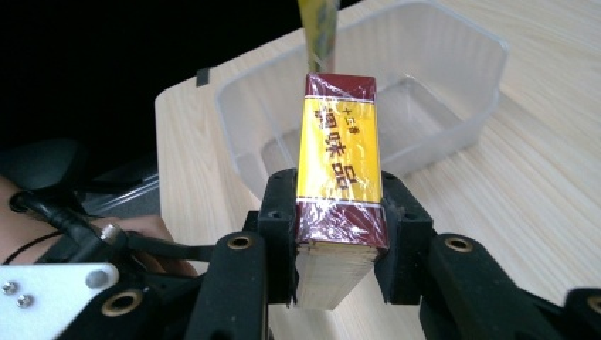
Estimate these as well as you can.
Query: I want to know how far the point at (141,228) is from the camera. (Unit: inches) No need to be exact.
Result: 8
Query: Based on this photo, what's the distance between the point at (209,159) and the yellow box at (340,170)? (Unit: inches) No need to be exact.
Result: 13
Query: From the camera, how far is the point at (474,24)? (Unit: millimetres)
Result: 267
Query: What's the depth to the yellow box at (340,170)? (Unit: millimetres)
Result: 87
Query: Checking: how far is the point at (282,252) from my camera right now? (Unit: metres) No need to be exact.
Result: 0.07
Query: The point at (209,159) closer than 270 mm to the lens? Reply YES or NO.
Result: NO
